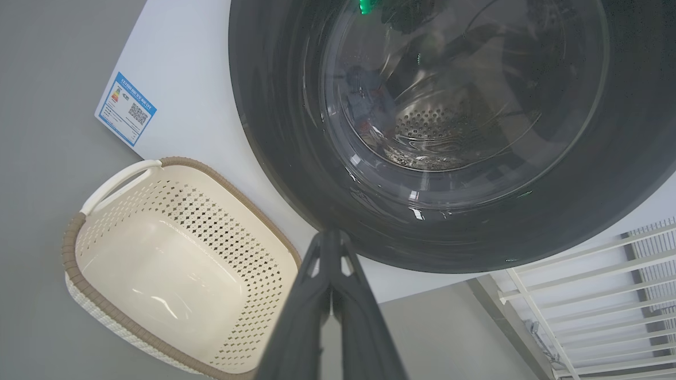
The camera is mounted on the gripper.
farther object (the surface at (x=448, y=46) | the surface at (x=48, y=247)): surface at (x=48, y=247)
farthest of the surface at (x=263, y=229) and the surface at (x=41, y=348): surface at (x=263, y=229)
line length the surface at (x=448, y=46) to the surface at (x=208, y=6) (centimetres): 26
camera range to the surface at (x=208, y=6) (centimetres): 30
the surface at (x=383, y=57) camera range (centimetres): 32
